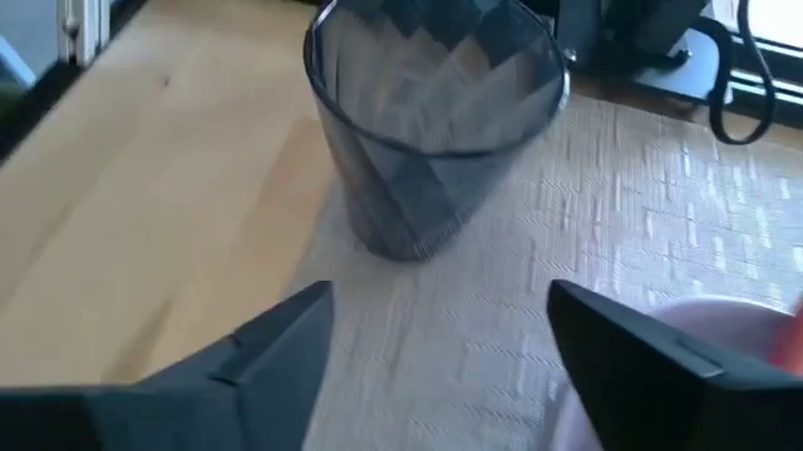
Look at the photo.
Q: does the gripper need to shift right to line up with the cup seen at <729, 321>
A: yes
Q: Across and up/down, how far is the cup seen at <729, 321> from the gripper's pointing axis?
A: 11.3 centimeters right, then 3.2 centimeters down
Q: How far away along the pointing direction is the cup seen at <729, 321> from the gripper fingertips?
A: 3.5 centimeters
